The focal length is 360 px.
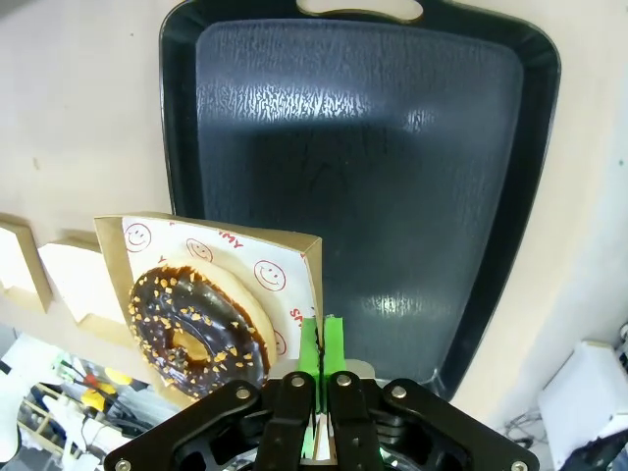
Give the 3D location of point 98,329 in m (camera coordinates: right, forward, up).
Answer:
(-0.298, 0.417, -0.117)

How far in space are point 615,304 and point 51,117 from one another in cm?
201.6

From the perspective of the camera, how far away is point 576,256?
27.6cm

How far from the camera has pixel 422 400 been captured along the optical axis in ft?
0.297

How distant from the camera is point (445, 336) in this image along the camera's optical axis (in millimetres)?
341

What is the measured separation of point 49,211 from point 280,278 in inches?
15.03

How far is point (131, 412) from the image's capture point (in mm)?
849

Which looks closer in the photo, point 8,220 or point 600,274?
point 8,220

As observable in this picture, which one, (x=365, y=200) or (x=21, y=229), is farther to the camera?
(x=21, y=229)

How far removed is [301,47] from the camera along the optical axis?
0.753 ft

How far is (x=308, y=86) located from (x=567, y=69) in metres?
0.205

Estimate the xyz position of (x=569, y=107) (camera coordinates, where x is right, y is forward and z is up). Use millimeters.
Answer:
(201, 215, 108)

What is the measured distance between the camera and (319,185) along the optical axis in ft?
0.924

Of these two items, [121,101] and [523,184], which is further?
[121,101]

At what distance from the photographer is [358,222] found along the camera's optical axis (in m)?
0.292

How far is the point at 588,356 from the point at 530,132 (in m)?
1.736

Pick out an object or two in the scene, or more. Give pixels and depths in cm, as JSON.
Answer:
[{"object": "black tray", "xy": [392, 147], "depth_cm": 25.7}, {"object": "cardboard box", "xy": [147, 241], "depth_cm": 16.0}]

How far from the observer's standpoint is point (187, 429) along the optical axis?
0.081m
